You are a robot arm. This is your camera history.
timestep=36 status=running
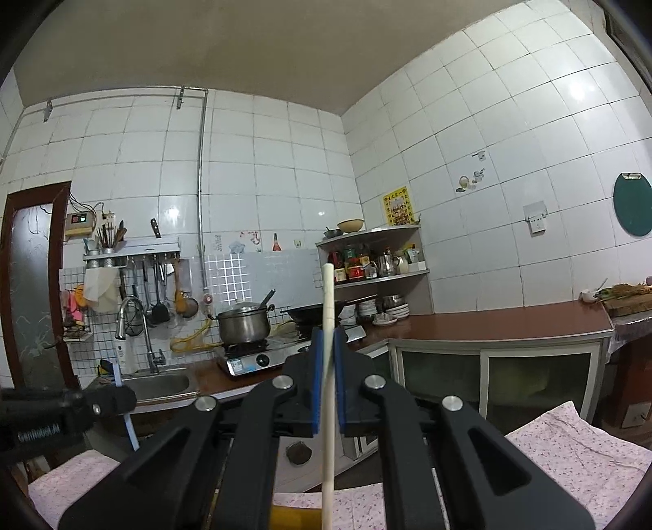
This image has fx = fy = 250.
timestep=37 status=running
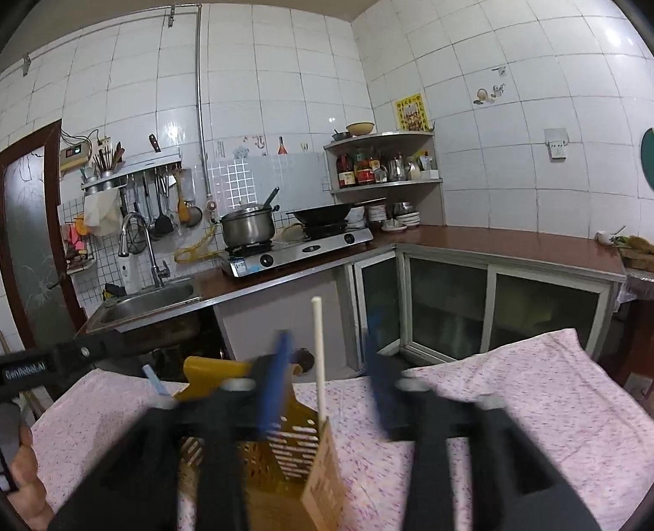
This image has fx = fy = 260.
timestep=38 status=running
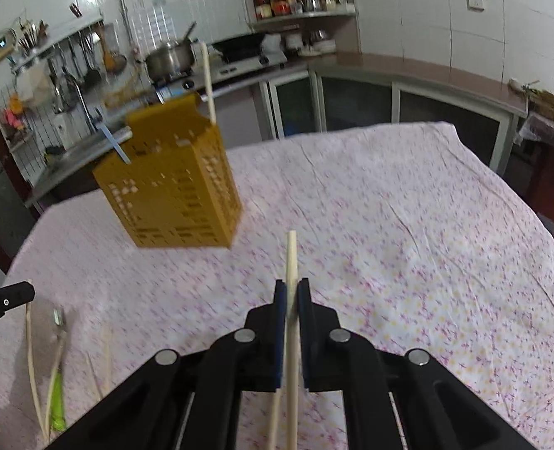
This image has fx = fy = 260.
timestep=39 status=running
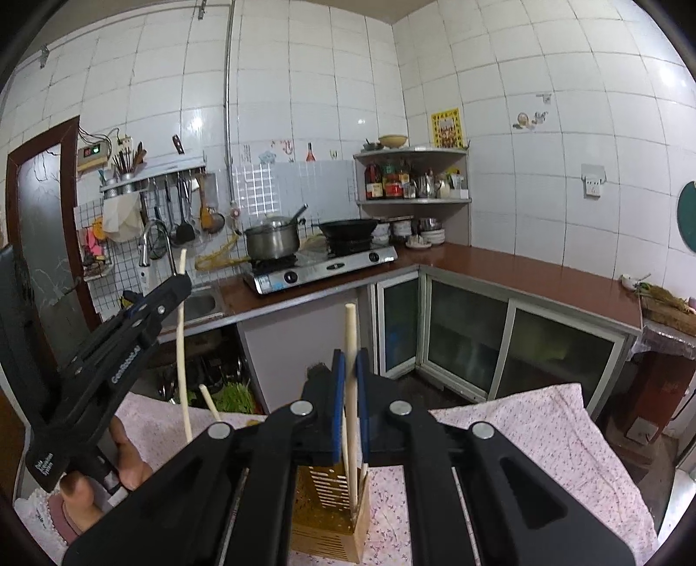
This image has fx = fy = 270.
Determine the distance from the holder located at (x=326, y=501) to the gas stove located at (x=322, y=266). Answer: 95.6 centimetres
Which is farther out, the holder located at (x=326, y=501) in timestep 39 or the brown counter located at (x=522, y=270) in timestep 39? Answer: the brown counter
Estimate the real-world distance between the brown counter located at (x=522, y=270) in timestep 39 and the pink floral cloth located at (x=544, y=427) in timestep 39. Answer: 99.3 centimetres
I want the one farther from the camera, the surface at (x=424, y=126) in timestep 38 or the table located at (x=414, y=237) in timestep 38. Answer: the surface at (x=424, y=126) in timestep 38
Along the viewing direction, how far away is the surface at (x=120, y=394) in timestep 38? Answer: 4.5 centimetres
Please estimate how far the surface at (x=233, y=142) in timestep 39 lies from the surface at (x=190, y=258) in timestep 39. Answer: 67.2 centimetres
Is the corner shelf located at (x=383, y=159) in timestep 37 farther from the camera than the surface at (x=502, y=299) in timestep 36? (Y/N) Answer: Y
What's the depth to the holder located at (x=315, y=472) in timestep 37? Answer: 12.3 centimetres
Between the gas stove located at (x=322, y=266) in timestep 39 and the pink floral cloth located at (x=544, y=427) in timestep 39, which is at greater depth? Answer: the gas stove
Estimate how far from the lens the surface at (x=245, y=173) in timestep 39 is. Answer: 131.2 centimetres
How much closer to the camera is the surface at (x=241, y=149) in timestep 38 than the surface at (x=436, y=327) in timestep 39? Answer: 91.3 centimetres
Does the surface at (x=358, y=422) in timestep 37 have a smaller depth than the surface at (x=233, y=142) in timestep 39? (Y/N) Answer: Y
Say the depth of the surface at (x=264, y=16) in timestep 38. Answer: 131.9 centimetres
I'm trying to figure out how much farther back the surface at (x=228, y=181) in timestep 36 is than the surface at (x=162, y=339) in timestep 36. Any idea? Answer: 42.3 centimetres
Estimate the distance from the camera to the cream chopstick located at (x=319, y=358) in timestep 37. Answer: 16.3 centimetres
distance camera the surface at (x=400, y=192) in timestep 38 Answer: 31.4 centimetres
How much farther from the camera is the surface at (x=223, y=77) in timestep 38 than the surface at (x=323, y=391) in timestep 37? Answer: 87.6 centimetres
